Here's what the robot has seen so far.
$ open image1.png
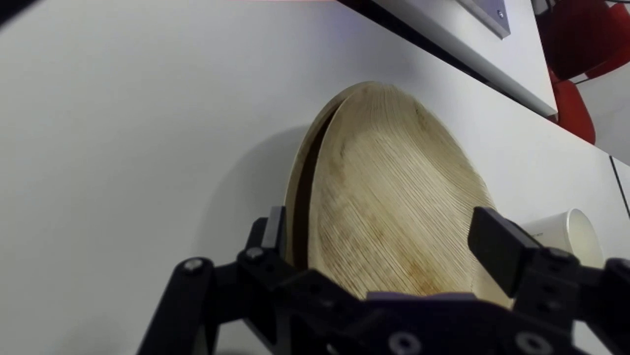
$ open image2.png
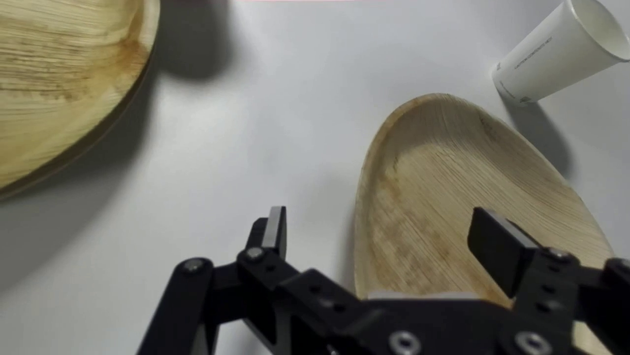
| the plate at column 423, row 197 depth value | 25.1cm. |
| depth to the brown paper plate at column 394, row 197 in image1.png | 27.8cm. |
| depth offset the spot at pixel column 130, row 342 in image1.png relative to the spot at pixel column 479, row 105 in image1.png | -30.8cm. |
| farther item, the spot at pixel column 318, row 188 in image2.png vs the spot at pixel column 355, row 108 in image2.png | The spot at pixel column 355, row 108 in image2.png. |
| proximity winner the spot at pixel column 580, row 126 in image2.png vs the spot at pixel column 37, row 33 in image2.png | The spot at pixel column 37, row 33 in image2.png. |
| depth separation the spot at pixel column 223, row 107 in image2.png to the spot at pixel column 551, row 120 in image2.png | 16.1cm. |
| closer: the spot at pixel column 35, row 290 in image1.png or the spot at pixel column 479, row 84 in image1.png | The spot at pixel column 35, row 290 in image1.png. |
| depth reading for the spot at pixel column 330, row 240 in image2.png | 21.8cm. |
